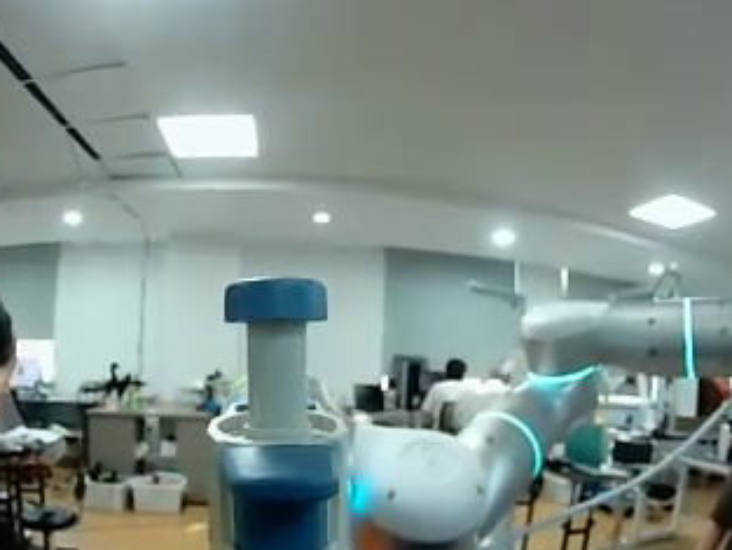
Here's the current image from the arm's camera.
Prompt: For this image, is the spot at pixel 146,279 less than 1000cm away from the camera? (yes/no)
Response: Yes

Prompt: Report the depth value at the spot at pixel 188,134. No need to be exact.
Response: 294cm

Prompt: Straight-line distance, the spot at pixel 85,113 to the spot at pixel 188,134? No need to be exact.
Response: 67cm

